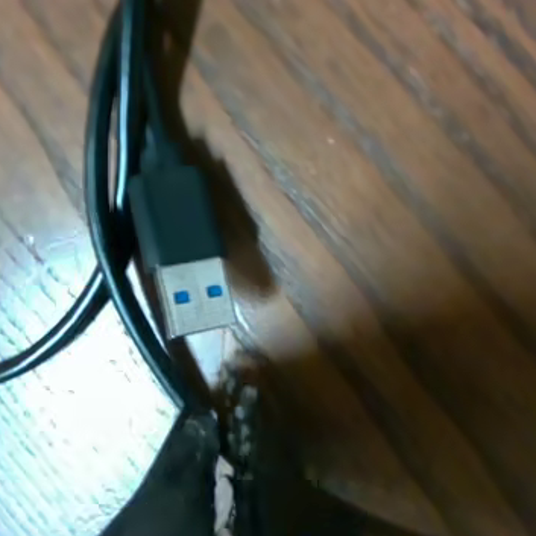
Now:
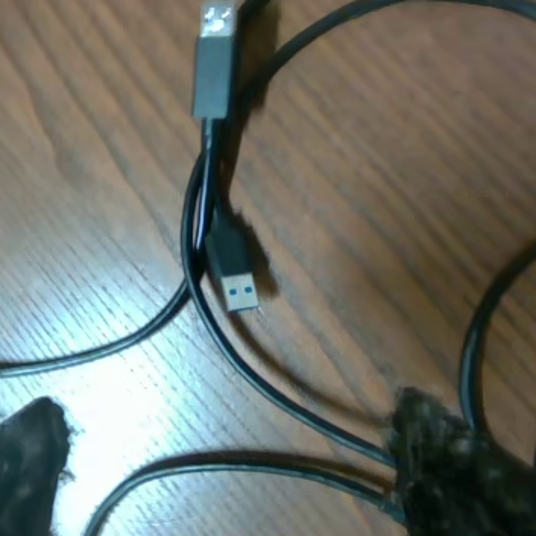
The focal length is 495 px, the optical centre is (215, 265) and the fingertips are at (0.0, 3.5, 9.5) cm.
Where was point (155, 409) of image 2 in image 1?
[68, 479]
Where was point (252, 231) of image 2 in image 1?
[226, 171]
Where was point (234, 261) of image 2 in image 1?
[186, 235]
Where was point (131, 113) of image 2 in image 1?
out of view
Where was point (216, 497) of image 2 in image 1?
out of view
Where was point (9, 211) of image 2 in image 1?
out of view
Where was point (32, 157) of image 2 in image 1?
out of view
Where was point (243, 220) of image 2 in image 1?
[208, 149]
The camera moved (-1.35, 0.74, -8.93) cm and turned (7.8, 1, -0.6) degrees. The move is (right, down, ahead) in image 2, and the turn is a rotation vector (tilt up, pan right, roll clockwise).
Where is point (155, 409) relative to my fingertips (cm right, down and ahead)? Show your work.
In image 1: (68, 479)
Lens distortion: small
Corrected for the turn = (68, 479) rotated by (-7.8, -1, 0.6) degrees = (45, 564)
Parallax in y = 564 - 409 = 155 px
Pixels from centre = 564 - 265 = 299 px
Depth = (focal length * move down - pixels from centre * move ahead) / parallax = (495 * 0.74 - 299 * (-8.93)) / 155 = (366.3 - (-2670.07)) / 155 = 3036.37 / 155 = 19.6 cm
Right of the camera = (x - centre x) * depth / focal length = (155 - 215) * 19.6 / 495 = -2.4 cm
Down from the camera = (y - centre y) * depth / focal length = (409 - 265) * 19.6 / 495 = 5.7 cm
From the fingertips = (right, down, depth) - fingertips = (-2.4, 5.7, 19.6) - (0.0, 3.5, 9.5) = (-2.4, 2.2, 10.1) cm
Would closing now pinch that exact spot? no
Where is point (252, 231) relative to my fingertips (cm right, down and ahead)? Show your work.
In image 1: (226, 171)
Lens distortion: small
Corrected for the turn = (226, 171) rotated by (-7.8, -1, 0.6) degrees = (218, 240)
Parallax in x = 218 - 252 = -34 px
Pixels from centre = 218 - 215 = 3 px
Depth = (focal length * move right - pixels from centre * move ahead) / parallax = (495 * (-1.35) - 3 * (-8.93)) / (-34) = (-668.25 - (-26.79)) / (-34) = -641.46 / (-34) = 18.9 cm
Right of the camera = (x - centre x) * depth / focal length = (252 - 215) * 18.9 / 495 = 1.4 cm
Down from the camera = (y - centre y) * depth / focal length = (231 - 265) * 18.9 / 495 = -1.3 cm
From the fingertips = (right, down, depth) - fingertips = (1.4, -1.3, 18.9) - (0.0, 3.5, 9.5) = (1.4, -4.8, 9.4) cm
Would closing now pinch that exact spot? no
